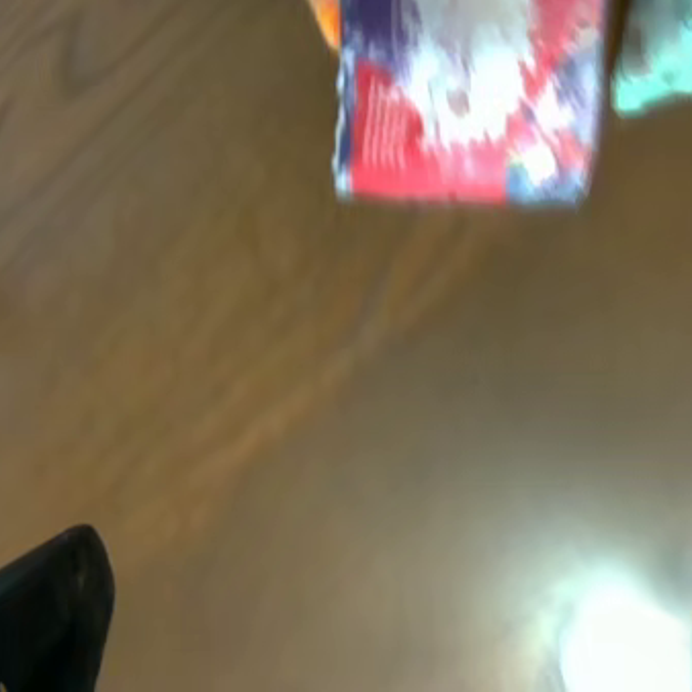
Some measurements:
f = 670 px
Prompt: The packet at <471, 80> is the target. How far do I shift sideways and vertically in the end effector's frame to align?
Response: 2.0 centimetres right and 4.6 centimetres up

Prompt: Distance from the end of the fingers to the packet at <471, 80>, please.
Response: ~24.1 centimetres

